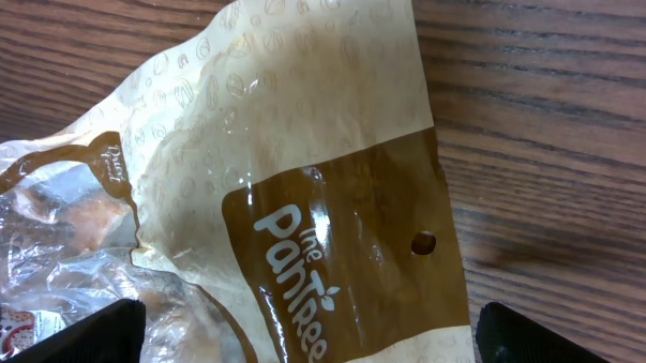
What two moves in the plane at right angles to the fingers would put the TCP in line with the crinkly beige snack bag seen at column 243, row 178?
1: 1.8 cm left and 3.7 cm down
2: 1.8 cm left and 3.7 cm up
2
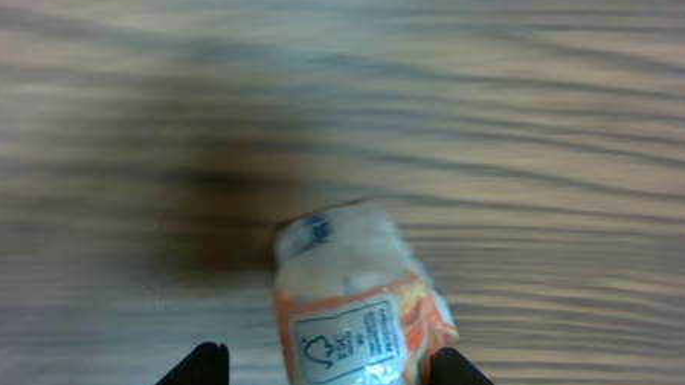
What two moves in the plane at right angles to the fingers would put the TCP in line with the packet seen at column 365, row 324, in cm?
0.5 cm right and 1.9 cm up
